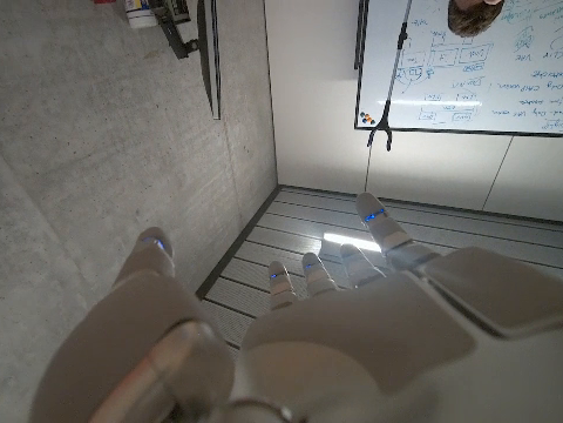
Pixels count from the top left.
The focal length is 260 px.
Prompt: Tell me how far into the scene the surface at (425, 154) sits, measured from the camera. (in feet)
Response: Approximately 7.1 ft.

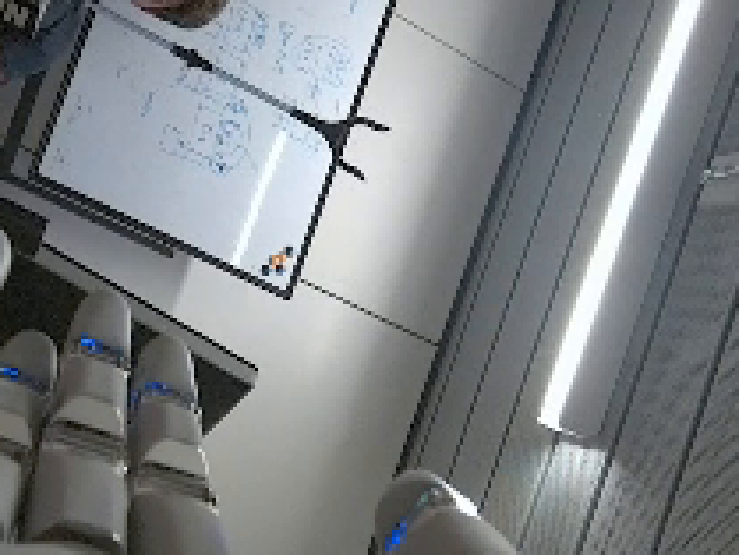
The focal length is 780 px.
Prompt: Tell me how far into the scene the surface at (588, 277) sits, measured from the camera. (in feet)
Response: Approximately 7.0 ft.

